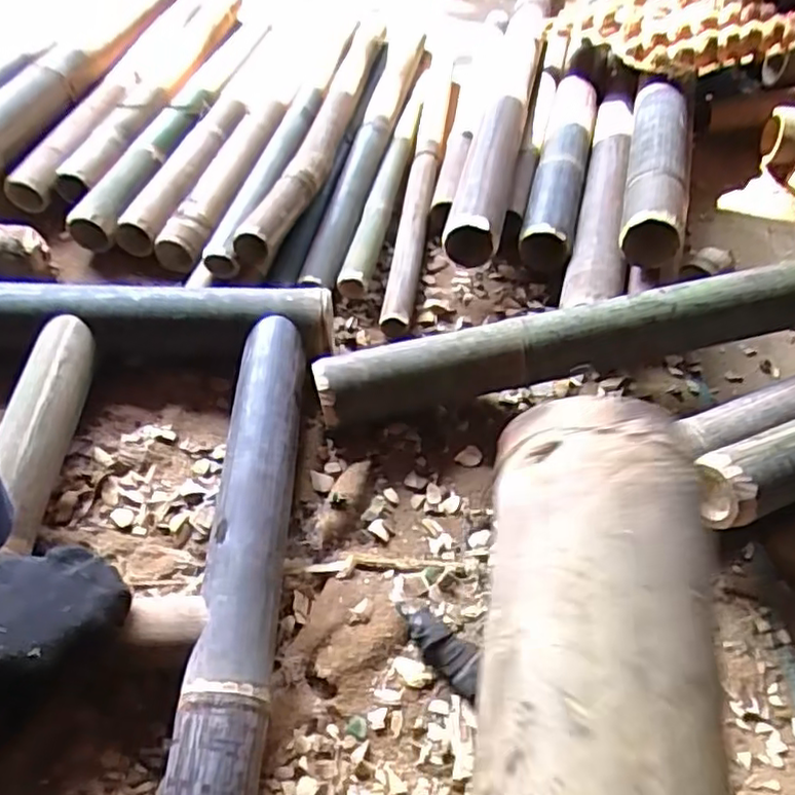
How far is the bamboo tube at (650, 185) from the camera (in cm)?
86.9
